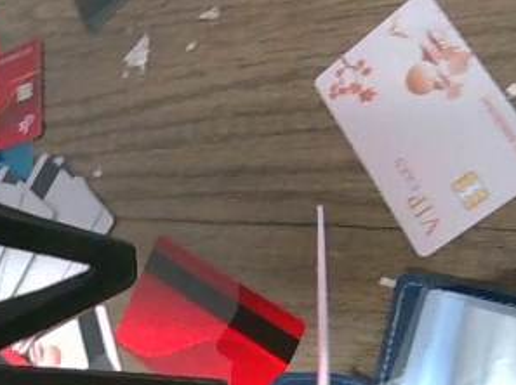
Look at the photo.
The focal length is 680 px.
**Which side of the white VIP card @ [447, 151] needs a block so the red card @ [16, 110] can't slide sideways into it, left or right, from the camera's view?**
Left.

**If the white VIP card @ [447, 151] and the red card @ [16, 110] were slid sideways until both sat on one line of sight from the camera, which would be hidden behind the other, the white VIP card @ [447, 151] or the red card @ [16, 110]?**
The red card.

